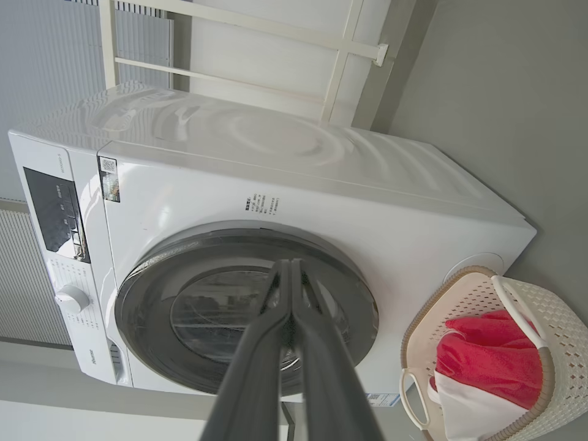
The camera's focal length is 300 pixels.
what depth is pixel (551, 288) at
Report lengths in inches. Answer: approximately 19 inches
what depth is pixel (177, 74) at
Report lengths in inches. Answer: approximately 50 inches
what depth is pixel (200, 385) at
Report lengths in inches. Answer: approximately 25 inches
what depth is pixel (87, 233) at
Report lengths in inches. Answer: approximately 18 inches
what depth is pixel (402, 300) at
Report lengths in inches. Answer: approximately 22 inches
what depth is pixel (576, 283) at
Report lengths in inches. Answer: approximately 18 inches
